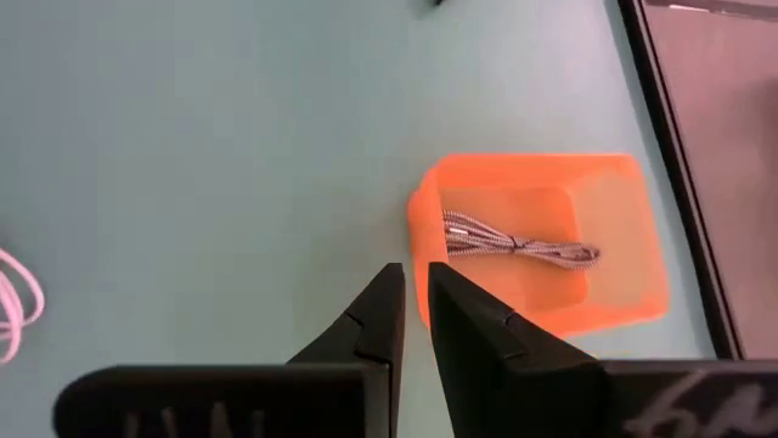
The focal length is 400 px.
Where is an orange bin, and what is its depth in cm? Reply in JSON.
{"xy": [552, 198], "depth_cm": 37.4}
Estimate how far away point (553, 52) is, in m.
0.406
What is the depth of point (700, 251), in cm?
42.7
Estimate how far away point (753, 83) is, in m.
0.514
